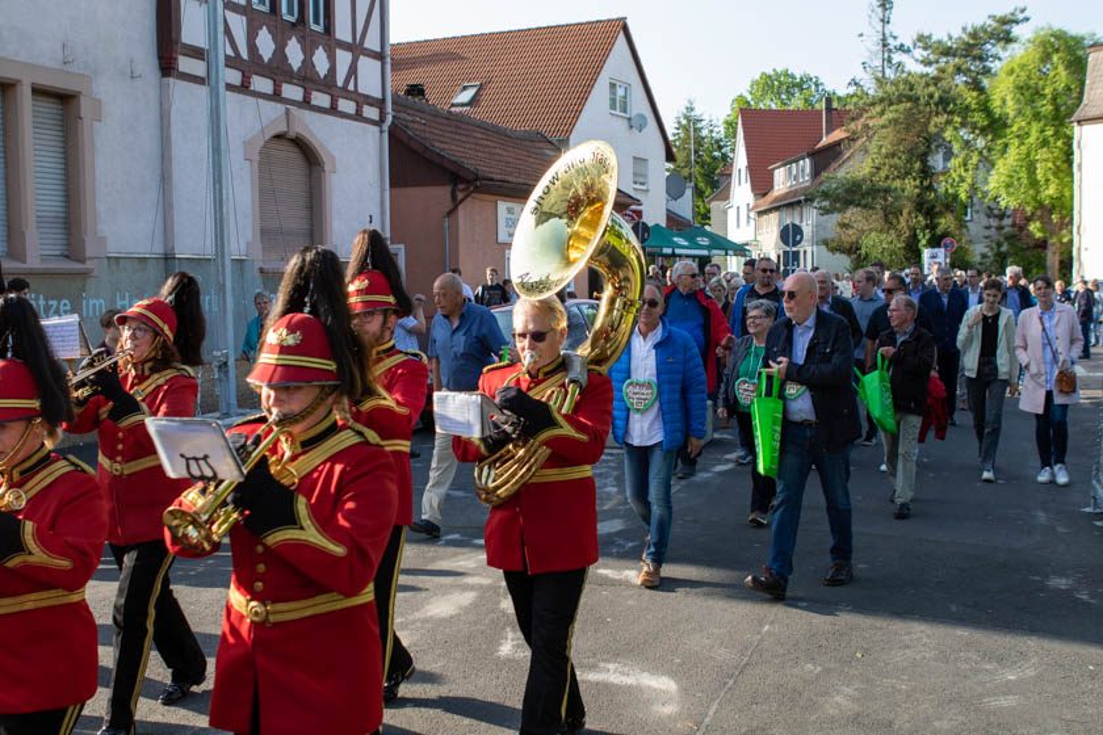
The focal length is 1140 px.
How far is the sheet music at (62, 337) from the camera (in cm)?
517.2
